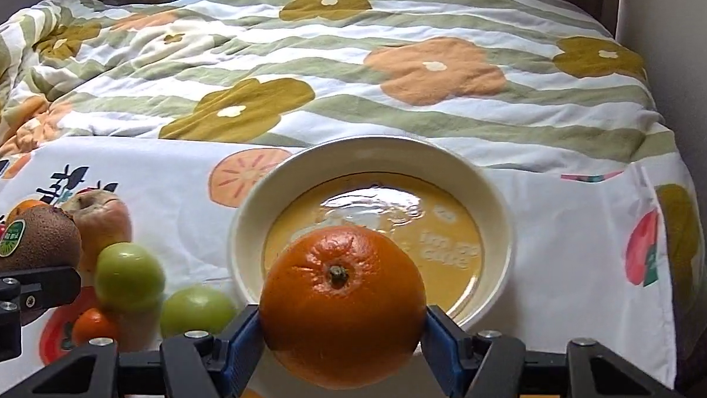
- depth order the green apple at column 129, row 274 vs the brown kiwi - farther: The green apple.
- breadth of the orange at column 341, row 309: 0.048 meters.
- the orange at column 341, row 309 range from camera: 0.114 meters.
